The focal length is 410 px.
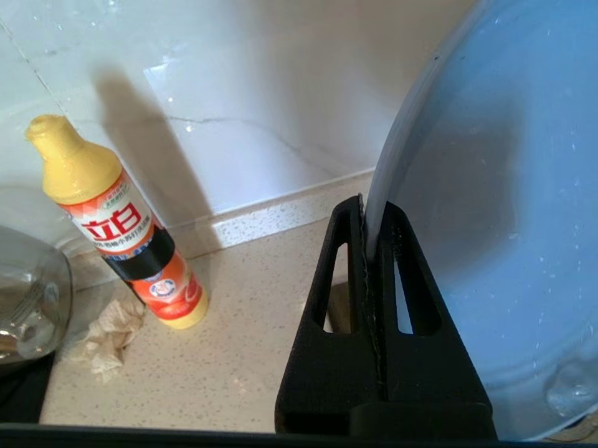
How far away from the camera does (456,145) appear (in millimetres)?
146

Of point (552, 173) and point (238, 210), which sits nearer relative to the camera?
point (552, 173)

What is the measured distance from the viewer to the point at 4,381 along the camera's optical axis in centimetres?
43.0

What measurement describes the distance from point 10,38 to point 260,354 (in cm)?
34.4

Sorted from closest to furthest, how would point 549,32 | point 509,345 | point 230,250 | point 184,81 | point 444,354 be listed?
1. point 444,354
2. point 549,32
3. point 509,345
4. point 184,81
5. point 230,250

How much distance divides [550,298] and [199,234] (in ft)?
1.31

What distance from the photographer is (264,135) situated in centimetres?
43.1

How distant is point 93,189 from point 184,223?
0.19m

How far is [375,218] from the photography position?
0.12 meters

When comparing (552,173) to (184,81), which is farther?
(184,81)

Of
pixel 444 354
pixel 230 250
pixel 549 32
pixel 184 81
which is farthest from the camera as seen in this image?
pixel 230 250

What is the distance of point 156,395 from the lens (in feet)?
1.30

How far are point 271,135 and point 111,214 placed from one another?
185 millimetres

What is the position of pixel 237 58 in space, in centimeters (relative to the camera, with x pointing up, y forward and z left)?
(15.0, 36.9, 5.5)

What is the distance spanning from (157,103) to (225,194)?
0.423ft

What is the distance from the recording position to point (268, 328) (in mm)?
427

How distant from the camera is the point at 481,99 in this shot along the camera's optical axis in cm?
14.1

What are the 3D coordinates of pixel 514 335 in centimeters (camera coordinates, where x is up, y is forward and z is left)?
(-5.5, 18.8, -10.6)

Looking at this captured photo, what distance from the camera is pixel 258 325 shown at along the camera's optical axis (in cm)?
43.4

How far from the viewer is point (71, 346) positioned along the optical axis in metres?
0.45

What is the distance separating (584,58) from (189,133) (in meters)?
0.35

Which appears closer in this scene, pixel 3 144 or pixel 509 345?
pixel 509 345

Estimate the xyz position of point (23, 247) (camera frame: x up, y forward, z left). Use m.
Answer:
(-0.026, 0.448, 0.297)
